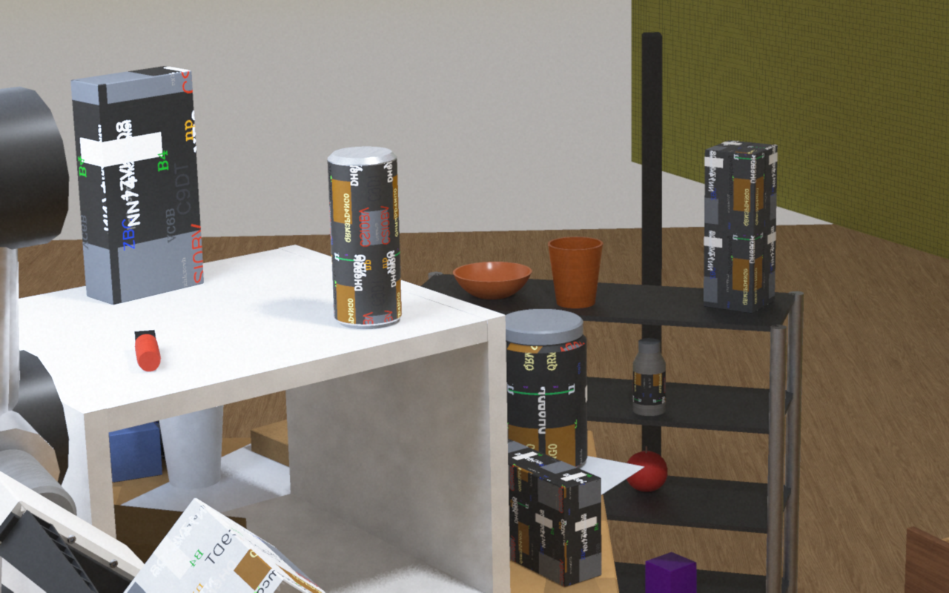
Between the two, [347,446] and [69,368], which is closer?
[69,368]

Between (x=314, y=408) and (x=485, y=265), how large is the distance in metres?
1.14

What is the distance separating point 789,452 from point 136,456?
48.61 inches

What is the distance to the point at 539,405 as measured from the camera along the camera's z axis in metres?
1.95

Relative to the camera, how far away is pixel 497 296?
9.418 feet

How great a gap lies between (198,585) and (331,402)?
0.76 meters

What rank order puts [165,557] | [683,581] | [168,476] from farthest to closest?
[683,581] → [168,476] → [165,557]

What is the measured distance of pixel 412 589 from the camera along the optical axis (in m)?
1.67

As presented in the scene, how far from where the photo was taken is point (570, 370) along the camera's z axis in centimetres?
194.6

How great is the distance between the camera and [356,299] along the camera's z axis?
61.65 inches

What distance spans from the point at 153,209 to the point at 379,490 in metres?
0.31

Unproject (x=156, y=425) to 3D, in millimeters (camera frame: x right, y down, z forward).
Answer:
(-310, 125, 1993)

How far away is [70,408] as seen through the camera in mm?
1408

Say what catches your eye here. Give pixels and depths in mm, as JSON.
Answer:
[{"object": "box", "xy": [138, 183], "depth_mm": 1652}, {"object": "can", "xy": [365, 237], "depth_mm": 1552}]

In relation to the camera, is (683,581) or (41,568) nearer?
(41,568)

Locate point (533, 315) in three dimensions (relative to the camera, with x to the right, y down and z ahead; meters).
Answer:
(0.057, 0.018, 1.985)

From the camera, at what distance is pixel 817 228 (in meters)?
6.30

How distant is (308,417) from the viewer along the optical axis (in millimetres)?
1841
